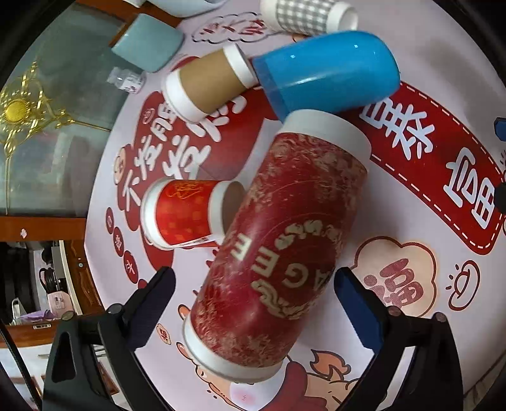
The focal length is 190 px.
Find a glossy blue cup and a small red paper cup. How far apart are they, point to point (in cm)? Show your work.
Glossy blue cup: at (338, 71), depth ≈ 9.4 cm
Small red paper cup: at (182, 213), depth ≈ 14.6 cm
Gap across the image ≈ 14.7 cm
Depth gap = 14.6 − 9.4 = 5.2 cm
Total distance = √(gap across the image² + depth gap²) = √(14.7² + 5.2²) = 15.6 cm
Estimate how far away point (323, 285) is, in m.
0.098
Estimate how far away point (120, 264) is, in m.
0.325
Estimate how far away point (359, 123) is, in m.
0.134
